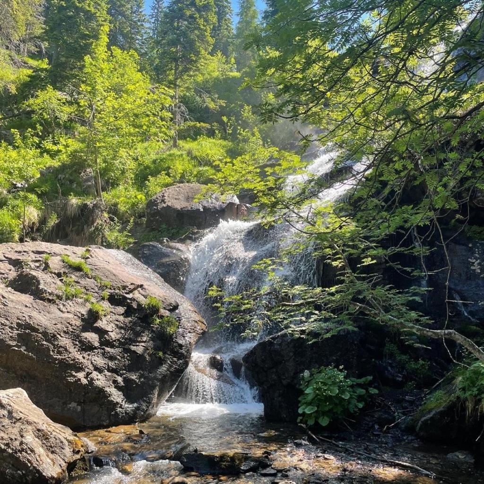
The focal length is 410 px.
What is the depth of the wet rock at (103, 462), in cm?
533.2
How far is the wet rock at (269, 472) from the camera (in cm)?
506.2
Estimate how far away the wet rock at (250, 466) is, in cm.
522.3
